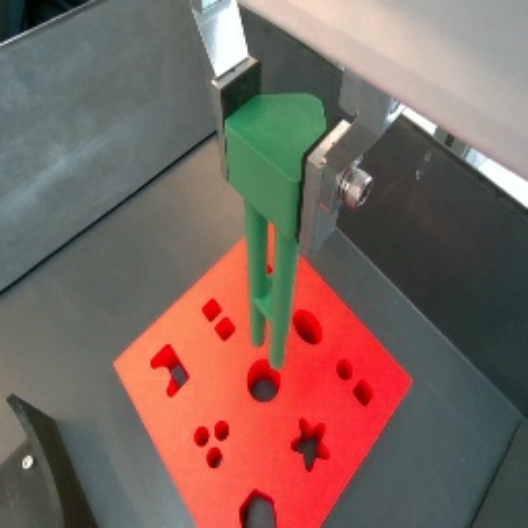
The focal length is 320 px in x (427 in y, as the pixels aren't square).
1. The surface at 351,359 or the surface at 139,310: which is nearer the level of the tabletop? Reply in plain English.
The one that's lower is the surface at 139,310.
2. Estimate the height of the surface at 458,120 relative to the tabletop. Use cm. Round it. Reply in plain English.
Measured up from the tabletop, the surface at 458,120 is at 34 cm.
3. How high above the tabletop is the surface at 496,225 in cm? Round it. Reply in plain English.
Measured up from the tabletop, the surface at 496,225 is at 14 cm.
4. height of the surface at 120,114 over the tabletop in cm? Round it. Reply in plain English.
Measured up from the tabletop, the surface at 120,114 is at 6 cm.
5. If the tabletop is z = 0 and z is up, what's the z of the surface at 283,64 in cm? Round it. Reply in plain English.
Measured up from the tabletop, the surface at 283,64 is at 13 cm.
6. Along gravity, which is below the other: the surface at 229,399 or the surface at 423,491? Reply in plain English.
The one that's lower is the surface at 423,491.
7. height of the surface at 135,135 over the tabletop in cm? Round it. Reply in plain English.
Measured up from the tabletop, the surface at 135,135 is at 4 cm.
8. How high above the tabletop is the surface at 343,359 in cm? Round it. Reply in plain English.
The surface at 343,359 is 5 cm above the tabletop.
